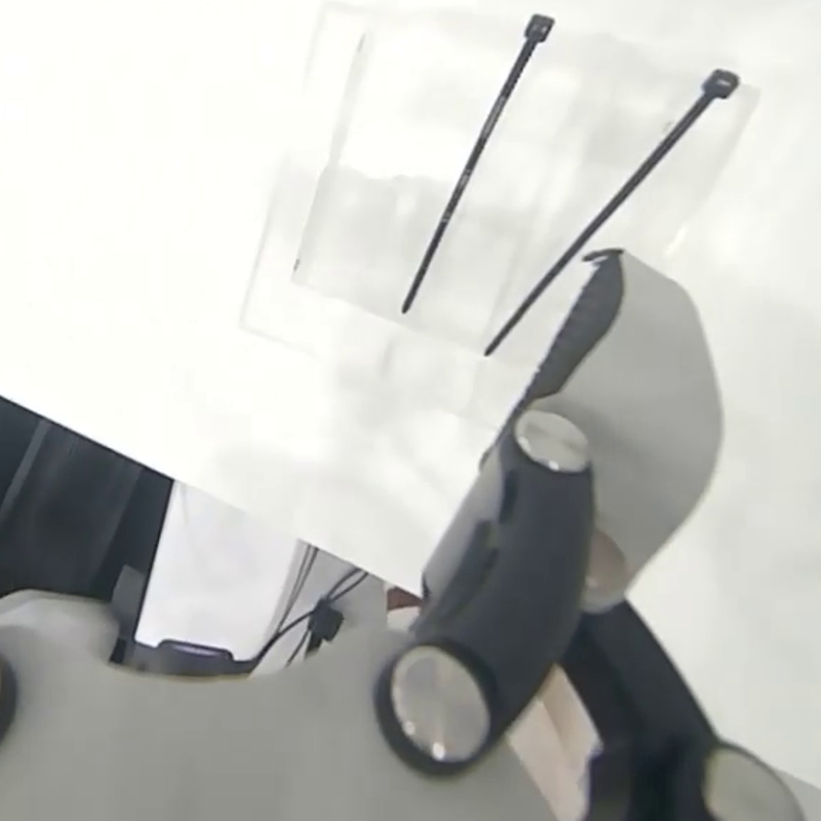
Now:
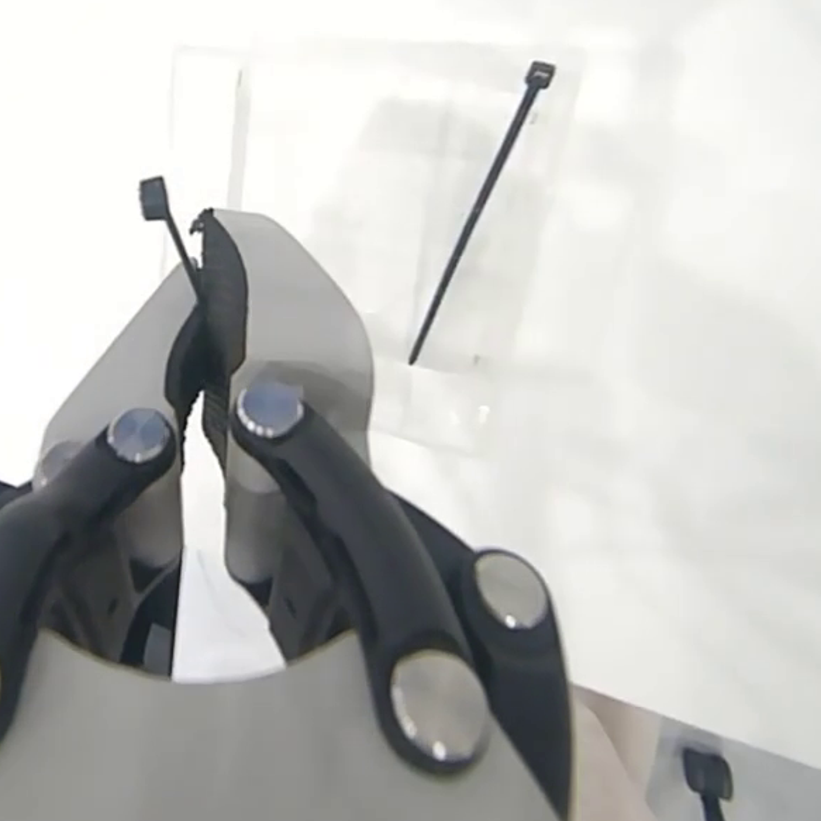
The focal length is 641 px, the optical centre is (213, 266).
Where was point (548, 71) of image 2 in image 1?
[731, 81]
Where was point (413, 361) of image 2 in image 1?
[489, 352]
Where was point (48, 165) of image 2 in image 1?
[140, 103]
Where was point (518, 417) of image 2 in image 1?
hidden
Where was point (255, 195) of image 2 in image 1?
[354, 162]
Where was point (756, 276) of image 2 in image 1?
out of view
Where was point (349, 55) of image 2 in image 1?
[485, 34]
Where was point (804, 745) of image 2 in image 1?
[802, 758]
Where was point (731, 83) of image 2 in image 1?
out of view
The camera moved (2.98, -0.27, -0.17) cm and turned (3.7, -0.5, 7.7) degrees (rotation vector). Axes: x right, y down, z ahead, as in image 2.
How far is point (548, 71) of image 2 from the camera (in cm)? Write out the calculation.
Match in image 1: (731, 81)
Lens distortion: small
With the camera's turn undone = (731, 81) rotated by (-3.7, 0.5, -7.7) degrees = (704, 57)
Shift in x = 704 - 548 = 156 px
Pixels from centre = 704 - 213 = 491 px
Depth = (focal length · move right - pixels from centre · move ahead) / shift = (641 · 2.98 - 491 · (-0.17)) / 156 = (1910.18 - (-83.47)) / 156 = 1993.65 / 156 = 12.8 cm
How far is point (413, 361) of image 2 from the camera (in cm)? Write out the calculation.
Match in image 1: (489, 352)
Lens distortion: small
With the camera's turn undone = (489, 352) rotated by (-3.7, 0.5, -7.7) degrees = (510, 356)
Shift in x = 510 - 413 = 97 px
Pixels from centre = 510 - 213 = 297 px
Depth = (focal length · move right - pixels from centre · move ahead) / shift = (641 · 2.98 - 297 · (-0.17)) / 97 = (1910.18 - (-50.49)) / 97 = 1960.67 / 97 = 20.2 cm
